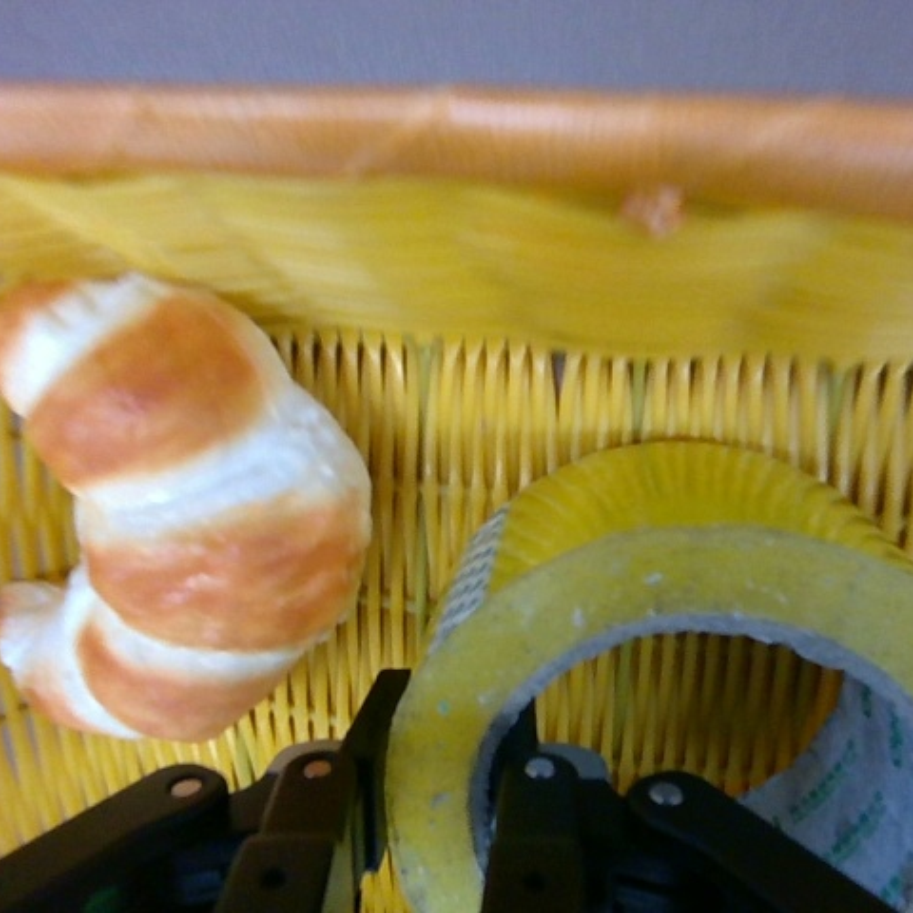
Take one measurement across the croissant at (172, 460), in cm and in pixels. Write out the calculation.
Actual size ≈ 9.1 cm
Edge pixels: (155, 280), (200, 738)
Size in the image = sqrt((200 - 155)^2 + (738 - 280)^2) = 460 px
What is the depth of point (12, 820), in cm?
17.8
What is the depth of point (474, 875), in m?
0.126
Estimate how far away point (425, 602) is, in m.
0.178
